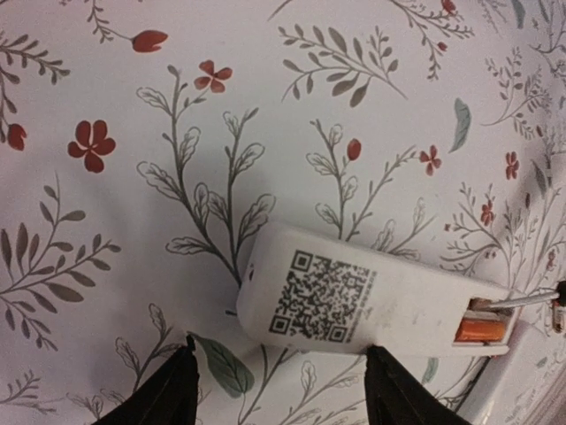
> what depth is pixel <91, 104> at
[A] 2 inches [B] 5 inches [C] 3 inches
C
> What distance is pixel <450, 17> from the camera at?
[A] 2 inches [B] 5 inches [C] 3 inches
B
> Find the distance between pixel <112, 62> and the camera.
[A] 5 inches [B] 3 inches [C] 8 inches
B
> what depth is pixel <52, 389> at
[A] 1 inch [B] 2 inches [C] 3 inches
C
